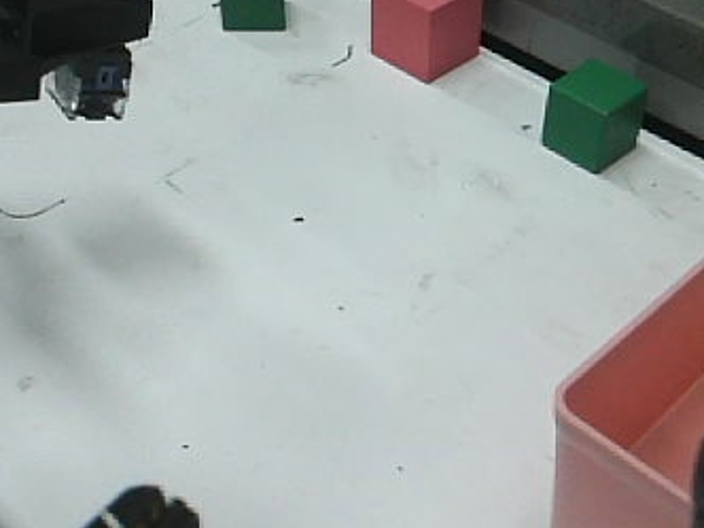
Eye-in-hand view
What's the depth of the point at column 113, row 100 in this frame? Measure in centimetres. Somewhere near 53.9 cm.
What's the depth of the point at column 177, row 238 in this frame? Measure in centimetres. Somewhere near 63.9 cm.
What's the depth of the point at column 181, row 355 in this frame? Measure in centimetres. Somewhere near 56.9 cm.
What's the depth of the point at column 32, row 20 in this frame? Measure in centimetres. Somewhere near 46.4 cm.
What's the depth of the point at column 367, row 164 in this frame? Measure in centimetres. Somewhere near 69.3 cm.
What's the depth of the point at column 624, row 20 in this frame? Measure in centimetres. Somewhere near 68.8 cm.
